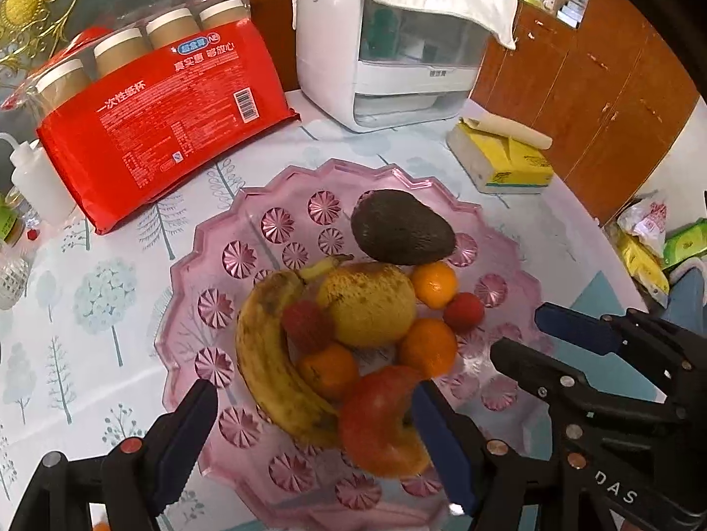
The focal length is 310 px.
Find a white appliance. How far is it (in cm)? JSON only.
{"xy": [392, 63], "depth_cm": 25.5}
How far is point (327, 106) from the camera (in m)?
0.35
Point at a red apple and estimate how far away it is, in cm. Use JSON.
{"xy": [377, 422], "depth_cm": 14.1}
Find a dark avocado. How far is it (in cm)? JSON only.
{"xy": [401, 228], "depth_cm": 19.8}
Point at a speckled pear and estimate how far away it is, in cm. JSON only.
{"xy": [367, 303], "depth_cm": 19.2}
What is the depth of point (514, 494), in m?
0.05
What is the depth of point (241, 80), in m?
0.27
